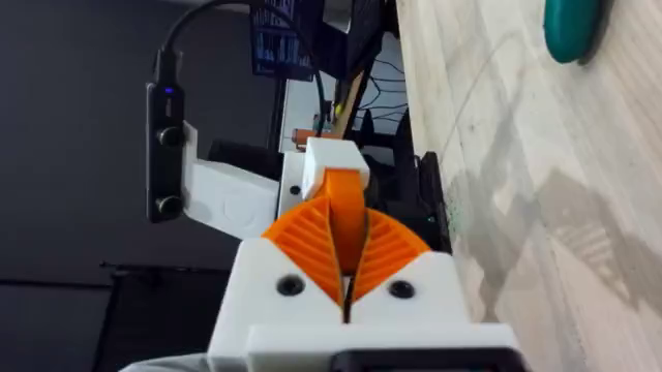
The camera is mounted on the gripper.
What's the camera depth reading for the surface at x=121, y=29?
The depth is 2.18 m.
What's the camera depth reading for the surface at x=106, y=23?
The depth is 2.18 m.
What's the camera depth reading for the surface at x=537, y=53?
The depth is 0.31 m.
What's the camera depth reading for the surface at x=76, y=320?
The depth is 1.71 m.
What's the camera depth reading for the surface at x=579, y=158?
The depth is 0.25 m.
